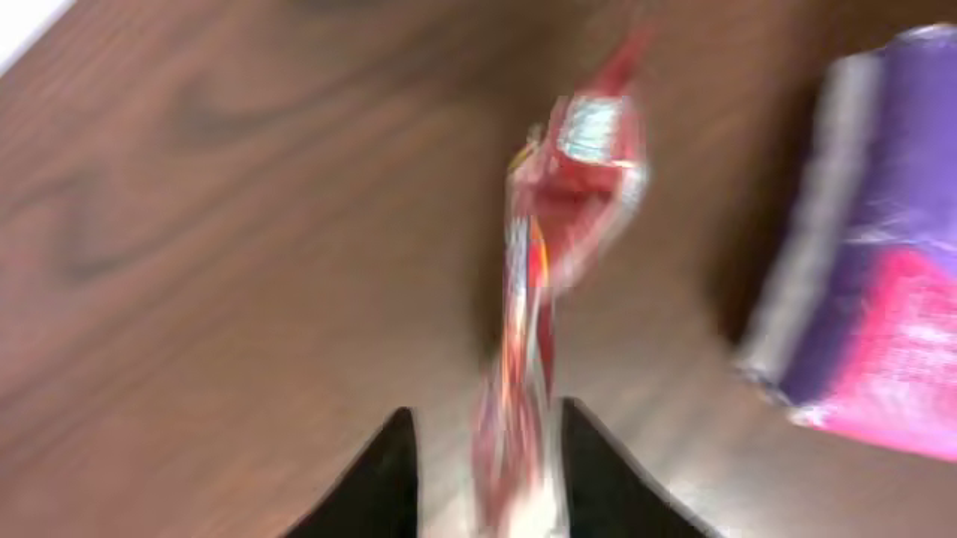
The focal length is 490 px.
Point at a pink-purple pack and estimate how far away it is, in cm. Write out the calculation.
Pixel: (848, 350)
Endpoints: (847, 57), (847, 435)
Apparent size = 435 - 57 = 378 px
True size ~ 13.3 cm
Depth = focal length * true size / apparent size = 490 * 13.3 / 378 = 17.2 cm
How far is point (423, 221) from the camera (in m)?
0.217
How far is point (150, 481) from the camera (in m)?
0.245
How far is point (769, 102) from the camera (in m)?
0.198
